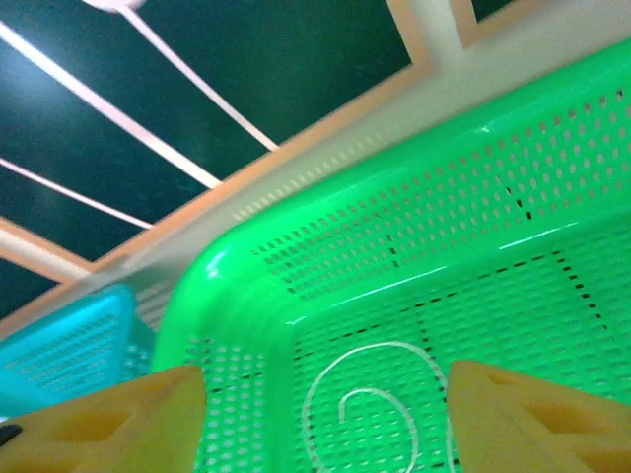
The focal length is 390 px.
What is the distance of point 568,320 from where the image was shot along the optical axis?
222 mm

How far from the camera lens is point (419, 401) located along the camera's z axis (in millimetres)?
240

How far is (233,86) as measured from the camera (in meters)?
0.24

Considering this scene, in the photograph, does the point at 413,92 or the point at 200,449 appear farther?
the point at 413,92

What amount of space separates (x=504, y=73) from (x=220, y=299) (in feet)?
0.81

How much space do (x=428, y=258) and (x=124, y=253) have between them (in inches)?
10.01

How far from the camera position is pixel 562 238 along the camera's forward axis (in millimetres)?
244

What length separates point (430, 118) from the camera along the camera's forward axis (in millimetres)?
268

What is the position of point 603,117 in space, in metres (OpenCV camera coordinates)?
(0.152, -0.065, 0.203)

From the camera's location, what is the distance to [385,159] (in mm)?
233

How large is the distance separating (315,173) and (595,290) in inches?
7.52

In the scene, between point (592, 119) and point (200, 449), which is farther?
point (200, 449)

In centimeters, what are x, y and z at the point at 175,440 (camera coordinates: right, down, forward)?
(-2.8, 3.9, 7.6)

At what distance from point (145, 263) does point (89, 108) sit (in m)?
0.15

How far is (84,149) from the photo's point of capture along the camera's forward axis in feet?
0.85

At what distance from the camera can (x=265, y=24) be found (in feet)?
0.71

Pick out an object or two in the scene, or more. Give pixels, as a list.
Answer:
- whitish cable (366, 390)

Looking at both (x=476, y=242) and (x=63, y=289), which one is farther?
(x=63, y=289)
